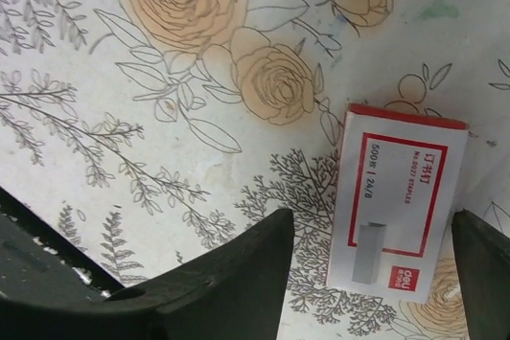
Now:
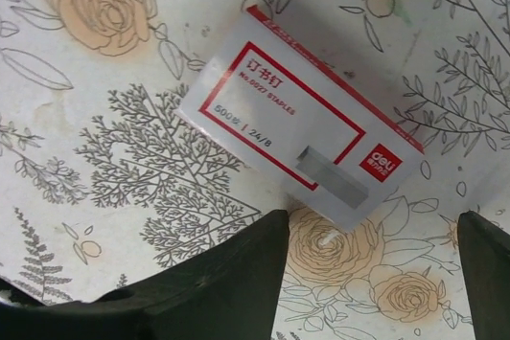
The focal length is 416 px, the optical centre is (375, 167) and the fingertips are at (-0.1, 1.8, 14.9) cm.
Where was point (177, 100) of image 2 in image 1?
[330, 163]
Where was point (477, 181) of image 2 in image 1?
out of view
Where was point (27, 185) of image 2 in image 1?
[190, 232]
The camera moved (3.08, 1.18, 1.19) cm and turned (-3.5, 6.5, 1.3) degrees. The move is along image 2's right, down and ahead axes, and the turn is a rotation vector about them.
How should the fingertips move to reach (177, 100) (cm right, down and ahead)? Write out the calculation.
Same point in image 1: (330, 163)
Lens distortion: small
Corrected for the turn = (330, 163) rotated by (3.5, -6.5, -1.3) degrees = (281, 139)
Parallax in x = 281 - 177 = 104 px
Pixels from centre = 281 - 375 = -94 px
Depth = (focal length * move right - pixels from centre * move ahead) / parallax = (416 * 3.08 - (-94) * 1.19) / 104 = (1281.28 - (-111.86)) / 104 = 1393.14 / 104 = 13.4 cm
Right of the camera = (x - centre x) * depth / focal length = (177 - 375) * 13.4 / 416 = -6.4 cm
Down from the camera = (y - centre y) * depth / focal length = (100 - 167) * 13.4 / 416 = -2.2 cm
Offset = (right, down, depth) - fingertips = (-6.4, -2.2, 13.4) - (-0.1, 1.8, 14.9) = (-6.3, -4.0, -1.5) cm
Is that point where the fingertips would close? no
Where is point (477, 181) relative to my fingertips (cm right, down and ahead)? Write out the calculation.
Same point in image 1: out of view, so can't triangulate
Depth ≈ 14.8 cm
Right of the camera = (x - centre x) * depth / focal length = (477 - 375) * 14.8 / 416 = 3.6 cm
Down from the camera = (y - centre y) * depth / focal length = (181 - 167) * 14.8 / 416 = 0.5 cm
Offset = (right, down, depth) - fingertips = (3.6, 0.5, 14.8) - (-0.1, 1.8, 14.9) = (3.7, -1.3, -0.1) cm
Is that point where the fingertips would close? maybe
